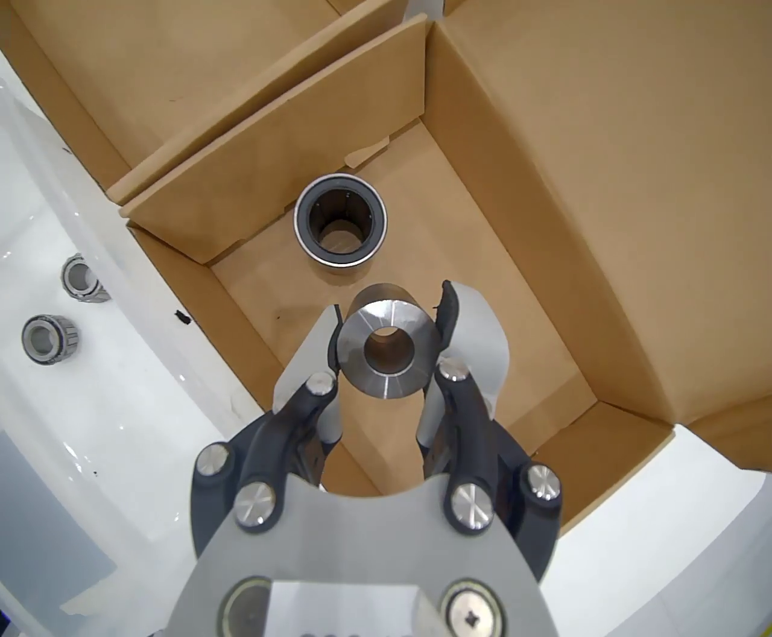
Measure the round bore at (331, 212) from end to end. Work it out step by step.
Actual span ≈ 5.1 cm
Opposite edges: (306, 187), (374, 255)
Span in the image = √((374 - 306)² + (255 - 187)²) = 96 px
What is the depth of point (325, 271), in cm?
22.1
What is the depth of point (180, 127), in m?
0.206
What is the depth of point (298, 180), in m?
0.198
